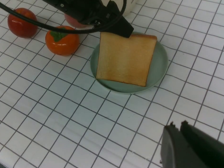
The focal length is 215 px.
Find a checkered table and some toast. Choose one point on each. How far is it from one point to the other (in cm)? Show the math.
Checkered table: pixel (55, 94), depth ≈ 52.9 cm
Toast: pixel (126, 59), depth ≈ 49.1 cm
Difference in the image plane ≈ 18.8 cm
Depth difference = 52.9 - 49.1 = 3.8 cm
Straight-line distance = √(difference in the image plane² + depth difference²) = √(18.8² + 3.8²) = 19.2 cm
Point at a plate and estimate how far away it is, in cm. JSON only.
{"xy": [159, 64], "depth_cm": 51.9}
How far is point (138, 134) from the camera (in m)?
0.45
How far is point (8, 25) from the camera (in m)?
0.60
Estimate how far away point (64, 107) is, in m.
0.51
